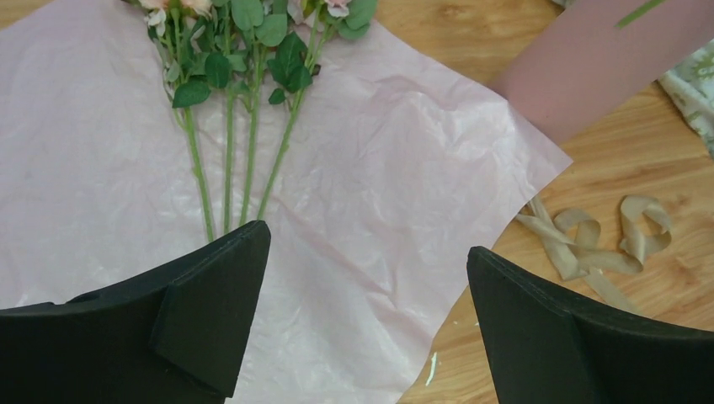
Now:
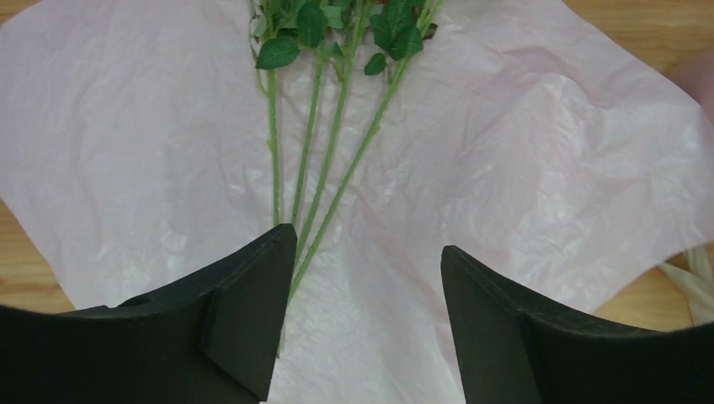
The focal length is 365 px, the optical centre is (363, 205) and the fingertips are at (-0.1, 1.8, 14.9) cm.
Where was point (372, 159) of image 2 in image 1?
[286, 171]
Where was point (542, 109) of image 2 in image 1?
[410, 117]
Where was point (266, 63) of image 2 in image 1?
[182, 102]
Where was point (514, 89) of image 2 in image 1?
[388, 106]
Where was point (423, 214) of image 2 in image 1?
[337, 209]
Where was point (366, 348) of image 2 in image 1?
[312, 333]
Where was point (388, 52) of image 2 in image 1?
[285, 87]
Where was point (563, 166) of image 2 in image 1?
[434, 156]
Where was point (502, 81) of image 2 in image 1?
[377, 101]
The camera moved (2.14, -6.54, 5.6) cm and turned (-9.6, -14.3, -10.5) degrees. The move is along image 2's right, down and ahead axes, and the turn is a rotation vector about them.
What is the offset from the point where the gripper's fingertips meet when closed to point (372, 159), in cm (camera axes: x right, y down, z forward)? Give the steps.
In image 1: (286, 171)
Lens distortion: small
Corrected for the turn = (286, 171) rotated by (9.6, 14.3, 10.5) degrees = (390, 104)
Disparity in y = 104 - 159 = -55 px
Pixels from centre = 104 - 205 = -101 px
Depth = (focal length · move down - pixels from centre · move ahead) / disparity = (365 · (-6.54) - (-101) · 5.6) / (-55) = (-2387.1 - (-565.6)) / (-55) = -1821.5 / (-55) = 33.1 cm
Right of the camera = (x - centre x) · depth / focal length = (372 - 363) · 33.1 / 365 = 0.8 cm
Down from the camera = (y - centre y) · depth / focal length = (159 - 205) · 33.1 / 365 = -4.2 cm
Offset = (right, down, depth) - fingertips = (0.8, -4.2, 33.1) - (-0.1, 1.8, 14.9) = (0.9, -6.0, 18.2) cm
Between the fingers? no
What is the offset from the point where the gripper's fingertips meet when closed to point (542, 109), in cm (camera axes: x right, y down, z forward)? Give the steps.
In image 1: (410, 117)
Lens distortion: small
Corrected for the turn = (410, 117) rotated by (9.6, 14.3, 10.5) degrees = (537, 60)
Disparity in y = 60 - 109 = -49 px
Pixels from centre = 60 - 205 = -145 px
Depth = (focal length · move down - pixels from centre · move ahead) / disparity = (365 · (-6.54) - (-145) · 5.6) / (-49) = (-2387.1 - (-812)) / (-49) = -1575.1 / (-49) = 32.1 cm
Right of the camera ≈ 16.0 cm
Down from the camera ≈ -8.5 cm
Offset = (right, down, depth) - fingertips = (16.0, -8.5, 32.1) - (-0.1, 1.8, 14.9) = (16.1, -10.3, 17.2) cm
Between the fingers? no
